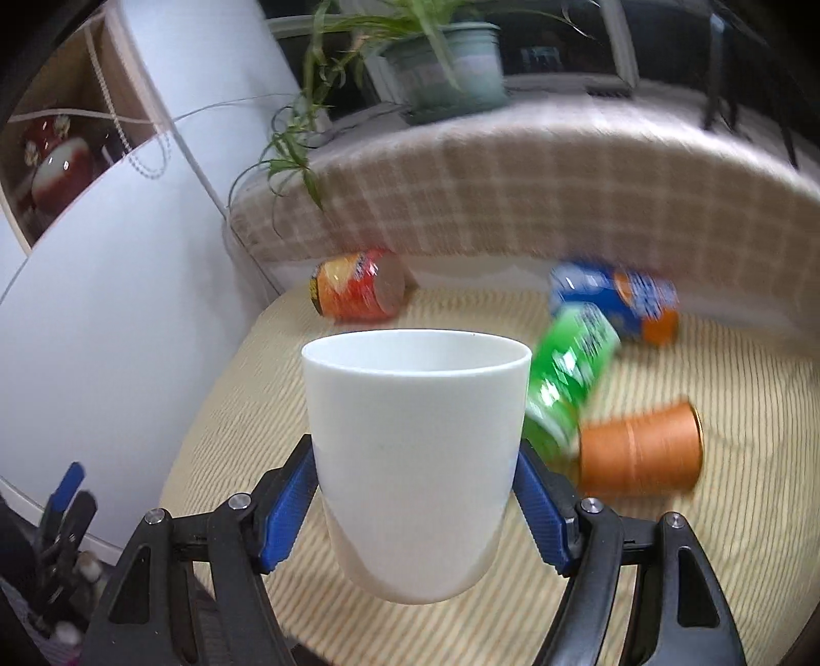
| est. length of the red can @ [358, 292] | 5.4 inches |
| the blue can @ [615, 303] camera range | 9.5 inches |
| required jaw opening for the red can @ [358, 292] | 3.5 inches |
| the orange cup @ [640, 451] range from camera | 6.1 inches |
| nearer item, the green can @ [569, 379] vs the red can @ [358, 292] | the green can |
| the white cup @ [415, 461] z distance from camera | 2.9 inches |
